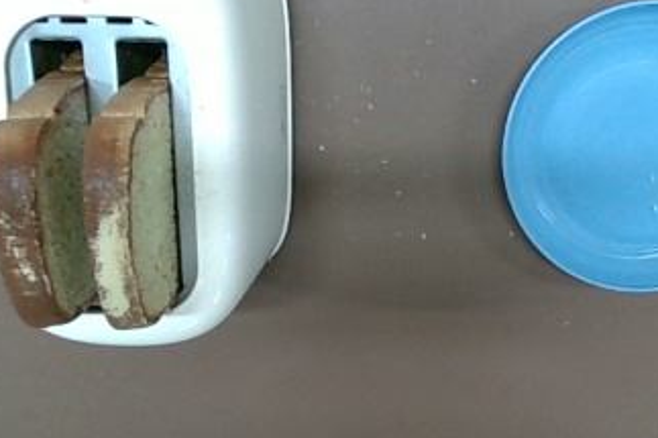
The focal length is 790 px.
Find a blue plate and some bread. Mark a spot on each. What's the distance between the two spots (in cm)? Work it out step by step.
Blue plate: pixel (650, 133), depth ~ 54.7 cm
Bread: pixel (35, 147), depth ~ 32.9 cm
Difference in the image plane ~ 32.3 cm
Depth difference = 54.7 - 32.9 = 21.8 cm
Straight-line distance = sqrt(difference in the image plane**2 + depth difference**2) = sqrt(32.3**2 + 21.8**2) = 39.0 cm
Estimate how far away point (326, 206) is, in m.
0.565
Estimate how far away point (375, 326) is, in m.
0.589
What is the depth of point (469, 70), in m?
0.539
